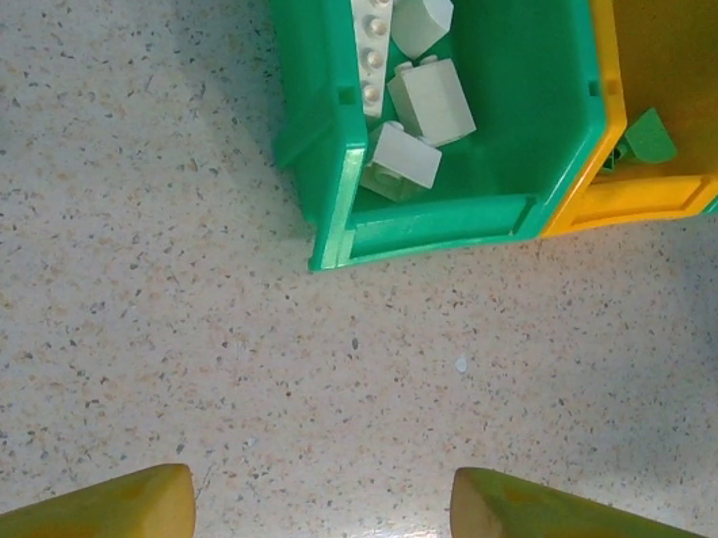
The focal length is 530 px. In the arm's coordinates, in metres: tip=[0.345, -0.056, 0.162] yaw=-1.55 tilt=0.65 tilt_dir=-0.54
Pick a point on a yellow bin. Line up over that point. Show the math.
Yellow bin: pixel (680, 27)
Where the gripper would land: (196, 399)
Offset right in the image: about 0.245 m
Offset up in the image: about 0.194 m
Image right, in the arm's axes = (cos(yaw), sin(yaw)) = (cos(-1.55), sin(-1.55)) = (0.021, -1.000)
Image up, in the arm's axes = (-sin(yaw), cos(yaw)) = (1.000, 0.021)
Move = offset right * image right + offset up * image up = 0.245 * (0.021, -1.000) + 0.194 * (1.000, 0.021) = (0.199, -0.241) m
New position = tip + move = (0.345, -0.056) + (0.199, -0.241) = (0.544, -0.297) m
Distance to move = sqrt(0.199^2 + (-0.241)^2) = 0.313 m
Lined up to begin with (within 0.02 m)? 0.313 >= 0.02, so no
